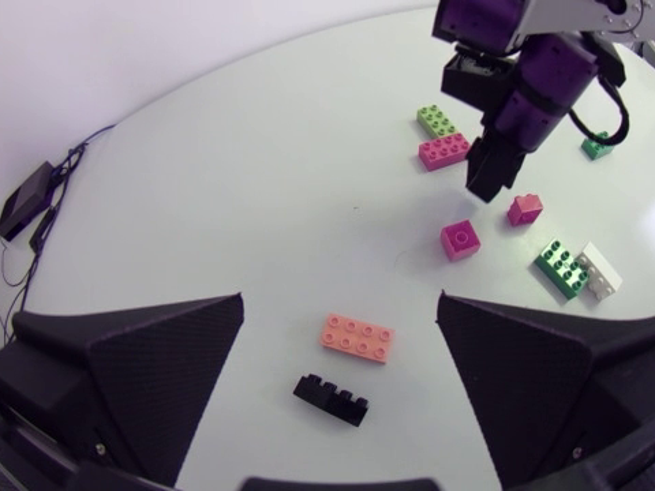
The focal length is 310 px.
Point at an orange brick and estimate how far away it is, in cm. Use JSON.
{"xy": [355, 338], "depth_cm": 26.3}
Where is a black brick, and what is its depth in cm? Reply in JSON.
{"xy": [332, 400], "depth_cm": 22.8}
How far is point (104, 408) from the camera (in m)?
0.038
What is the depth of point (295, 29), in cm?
60.3
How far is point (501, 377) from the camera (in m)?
0.066
